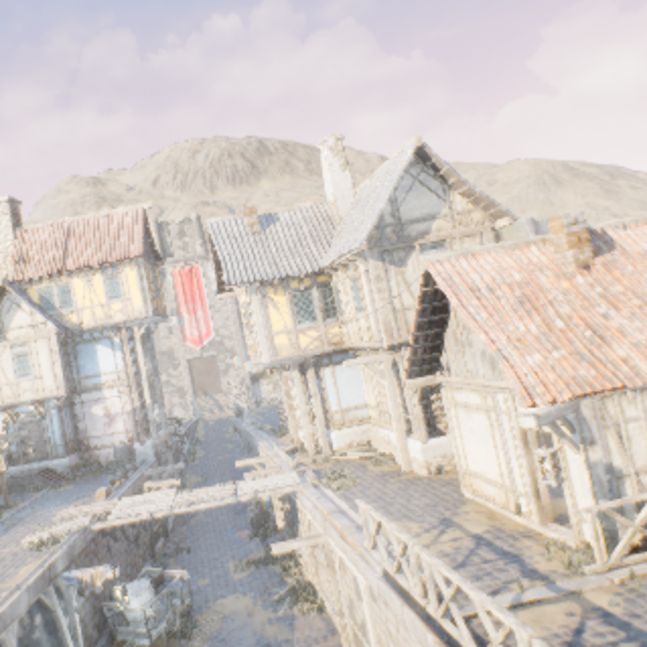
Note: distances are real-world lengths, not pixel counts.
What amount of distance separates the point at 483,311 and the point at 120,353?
2221 cm

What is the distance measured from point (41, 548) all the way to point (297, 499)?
7948 millimetres

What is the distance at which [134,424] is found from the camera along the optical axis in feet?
103

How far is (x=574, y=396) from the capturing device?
12.1 meters

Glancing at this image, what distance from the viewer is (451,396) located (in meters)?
17.2

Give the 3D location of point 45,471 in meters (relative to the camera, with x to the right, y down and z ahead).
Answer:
(-13.19, 6.99, 29.25)

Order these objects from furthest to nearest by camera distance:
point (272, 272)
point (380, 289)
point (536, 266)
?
point (272, 272) → point (380, 289) → point (536, 266)

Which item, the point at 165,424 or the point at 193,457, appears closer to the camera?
the point at 165,424

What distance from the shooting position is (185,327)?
65554 mm

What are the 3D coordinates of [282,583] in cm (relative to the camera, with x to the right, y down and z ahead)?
(-153, 872, 2227)

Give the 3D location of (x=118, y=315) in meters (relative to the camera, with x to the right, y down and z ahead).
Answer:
(-10.17, -0.40, 30.73)

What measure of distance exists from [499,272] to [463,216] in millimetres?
7018

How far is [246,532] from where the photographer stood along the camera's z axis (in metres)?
28.6

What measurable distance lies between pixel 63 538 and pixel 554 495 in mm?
13533

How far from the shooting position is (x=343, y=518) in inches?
659

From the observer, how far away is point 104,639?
61.3 feet

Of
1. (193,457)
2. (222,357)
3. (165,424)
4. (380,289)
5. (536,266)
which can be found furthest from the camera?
(222,357)

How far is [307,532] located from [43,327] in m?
17.5

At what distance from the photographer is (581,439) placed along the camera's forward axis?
12.2m

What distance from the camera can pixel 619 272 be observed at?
1467cm

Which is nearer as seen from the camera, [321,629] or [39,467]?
[321,629]

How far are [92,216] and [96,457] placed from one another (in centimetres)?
1243
